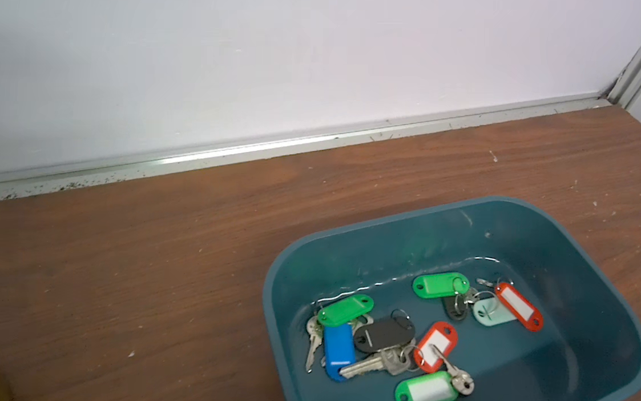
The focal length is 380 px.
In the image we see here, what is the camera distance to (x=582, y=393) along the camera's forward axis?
0.858ft

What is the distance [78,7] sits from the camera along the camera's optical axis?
13.19 inches

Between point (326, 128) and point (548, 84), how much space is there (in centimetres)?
35.5

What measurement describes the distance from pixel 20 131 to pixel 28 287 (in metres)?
0.15

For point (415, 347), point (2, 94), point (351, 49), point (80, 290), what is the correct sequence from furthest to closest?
point (351, 49) → point (2, 94) → point (80, 290) → point (415, 347)

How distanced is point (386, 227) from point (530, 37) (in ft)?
1.19

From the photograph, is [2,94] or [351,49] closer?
[2,94]

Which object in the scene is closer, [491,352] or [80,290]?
[491,352]

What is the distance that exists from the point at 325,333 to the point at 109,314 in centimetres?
16.0

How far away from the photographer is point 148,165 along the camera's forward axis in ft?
1.35

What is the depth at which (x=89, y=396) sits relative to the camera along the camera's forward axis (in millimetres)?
261

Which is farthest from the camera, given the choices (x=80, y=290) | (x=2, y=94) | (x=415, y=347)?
(x=2, y=94)

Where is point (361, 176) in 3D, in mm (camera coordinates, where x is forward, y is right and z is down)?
(424, 48, -22)

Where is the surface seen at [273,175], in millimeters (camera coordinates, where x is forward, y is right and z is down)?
(415, -46, -22)

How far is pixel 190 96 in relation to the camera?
411 mm

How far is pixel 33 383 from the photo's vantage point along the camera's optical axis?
265 mm

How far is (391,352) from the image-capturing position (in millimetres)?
282

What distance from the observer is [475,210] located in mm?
318

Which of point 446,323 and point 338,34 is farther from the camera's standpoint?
point 338,34

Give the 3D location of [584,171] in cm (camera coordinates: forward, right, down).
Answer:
(46.5, 34.3, -3.5)

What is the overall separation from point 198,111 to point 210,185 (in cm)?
7.8

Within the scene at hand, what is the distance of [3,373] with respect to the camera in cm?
26.3

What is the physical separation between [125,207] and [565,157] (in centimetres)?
51.4
